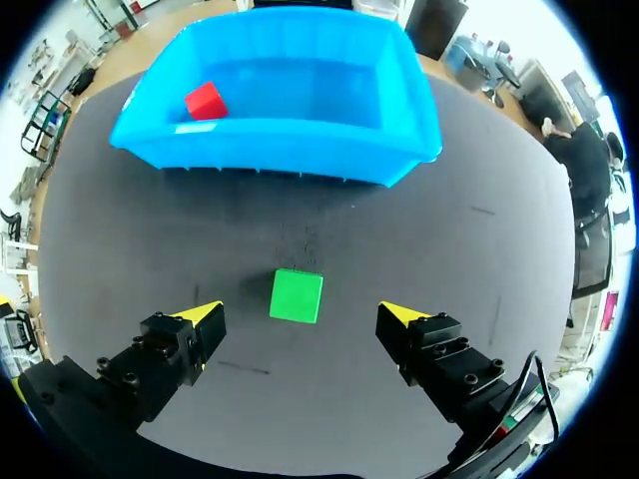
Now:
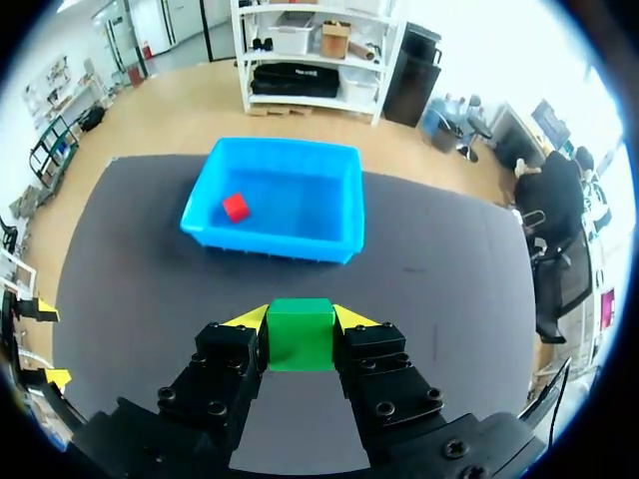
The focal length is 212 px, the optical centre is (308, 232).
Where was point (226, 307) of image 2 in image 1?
[190, 265]
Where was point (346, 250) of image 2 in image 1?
[406, 154]
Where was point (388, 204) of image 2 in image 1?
[442, 109]
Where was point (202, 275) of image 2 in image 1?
[158, 216]
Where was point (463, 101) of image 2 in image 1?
[491, 44]
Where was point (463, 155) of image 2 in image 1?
[489, 98]
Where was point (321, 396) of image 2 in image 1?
[340, 401]
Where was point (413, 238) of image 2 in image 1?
[478, 162]
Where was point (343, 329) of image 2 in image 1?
on the gripper
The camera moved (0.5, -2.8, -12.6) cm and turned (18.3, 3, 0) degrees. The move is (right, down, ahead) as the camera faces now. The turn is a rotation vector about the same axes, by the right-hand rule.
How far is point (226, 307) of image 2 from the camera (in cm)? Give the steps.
Match in image 1: (190, 265)
Lens distortion: too large to triangulate
Estimated depth: about 26.3 cm
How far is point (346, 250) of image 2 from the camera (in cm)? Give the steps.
Match in image 1: (406, 154)
Lens distortion: too large to triangulate
Estimated depth: about 23.7 cm
